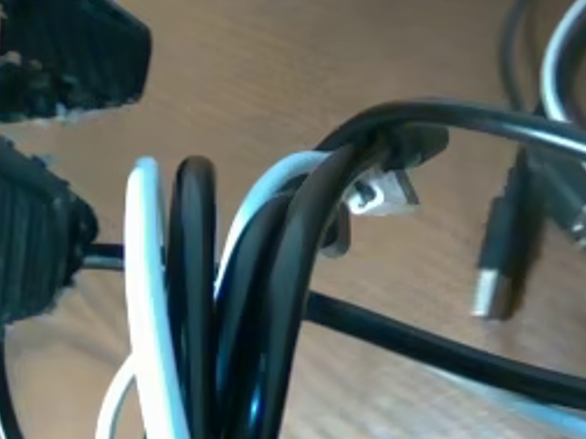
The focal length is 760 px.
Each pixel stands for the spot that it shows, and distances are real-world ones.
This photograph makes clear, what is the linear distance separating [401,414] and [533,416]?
37 millimetres

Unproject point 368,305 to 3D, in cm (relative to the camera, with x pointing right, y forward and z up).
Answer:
(2.3, 24.0, -2.7)

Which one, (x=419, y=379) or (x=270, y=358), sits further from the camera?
(x=419, y=379)

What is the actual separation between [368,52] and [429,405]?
0.396 ft

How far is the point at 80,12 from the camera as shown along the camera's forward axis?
129mm

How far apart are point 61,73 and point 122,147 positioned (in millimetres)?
195

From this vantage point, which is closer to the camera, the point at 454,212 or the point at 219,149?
the point at 454,212

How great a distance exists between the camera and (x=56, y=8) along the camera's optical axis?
5.06 inches

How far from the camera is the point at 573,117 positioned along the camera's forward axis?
0.22m

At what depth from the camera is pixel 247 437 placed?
7.9cm

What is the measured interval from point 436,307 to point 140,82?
4.94 inches

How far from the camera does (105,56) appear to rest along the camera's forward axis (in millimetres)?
133

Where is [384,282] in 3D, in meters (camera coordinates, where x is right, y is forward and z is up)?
(0.027, 0.239, -0.020)

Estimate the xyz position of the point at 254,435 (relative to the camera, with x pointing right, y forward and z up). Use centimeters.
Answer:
(-0.4, 8.0, -2.3)

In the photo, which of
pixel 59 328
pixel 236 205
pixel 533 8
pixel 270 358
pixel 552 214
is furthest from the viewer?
pixel 59 328

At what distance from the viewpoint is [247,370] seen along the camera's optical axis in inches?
3.22

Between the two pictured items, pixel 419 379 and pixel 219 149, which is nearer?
pixel 419 379

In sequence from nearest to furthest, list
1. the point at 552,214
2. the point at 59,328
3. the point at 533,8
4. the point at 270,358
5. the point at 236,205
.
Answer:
the point at 270,358, the point at 552,214, the point at 533,8, the point at 236,205, the point at 59,328

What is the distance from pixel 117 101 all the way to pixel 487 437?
0.14m

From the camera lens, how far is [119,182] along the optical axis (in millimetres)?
320

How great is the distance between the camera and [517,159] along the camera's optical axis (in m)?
0.23

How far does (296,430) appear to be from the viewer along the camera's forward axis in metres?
0.24
